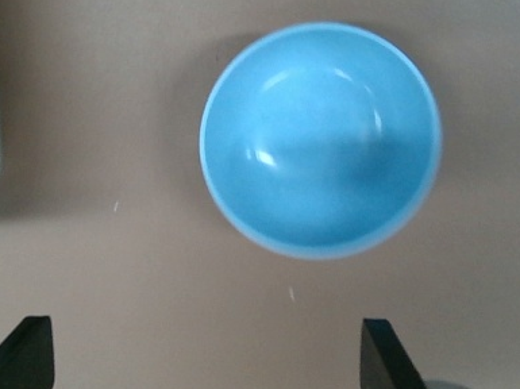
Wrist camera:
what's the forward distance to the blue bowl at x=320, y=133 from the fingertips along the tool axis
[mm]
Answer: Approximately 174 mm
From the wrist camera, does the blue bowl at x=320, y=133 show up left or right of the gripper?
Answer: Right
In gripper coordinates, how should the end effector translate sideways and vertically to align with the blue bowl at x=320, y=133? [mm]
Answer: Right 62 mm; up 59 mm
